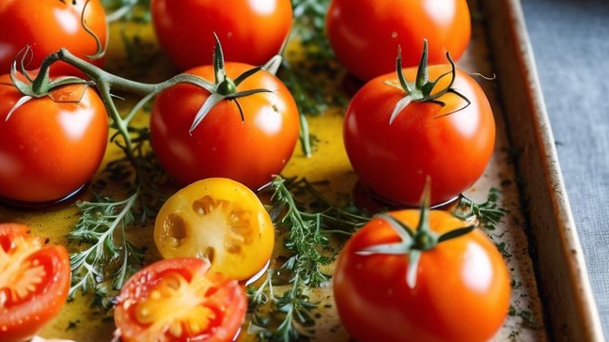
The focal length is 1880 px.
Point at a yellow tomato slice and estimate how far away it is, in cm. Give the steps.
Pixel: (216, 226)
Endpoints: (160, 210), (273, 244)
Size in the image = √((273 - 160)² + (244 - 210)²) = 118 px
Actual size ≈ 5.0 cm
Depth = focal length × actual size / size in the image = 1880 × 5.0 / 118 = 79.7 cm
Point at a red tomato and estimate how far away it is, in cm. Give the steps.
Pixel: (422, 297)
Endpoints: (333, 283), (508, 303)
Size in the image = √((508 - 333)² + (303 - 283)²) = 176 px
Actual size ≈ 7.0 cm
Depth = focal length × actual size / size in the image = 1880 × 7.0 / 176 = 74.8 cm
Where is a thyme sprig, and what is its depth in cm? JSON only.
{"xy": [298, 276], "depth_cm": 80.4}
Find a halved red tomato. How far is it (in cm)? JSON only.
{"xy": [1, 284], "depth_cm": 78.0}
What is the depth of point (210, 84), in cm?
82.3
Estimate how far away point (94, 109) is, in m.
0.838
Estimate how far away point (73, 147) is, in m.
0.823
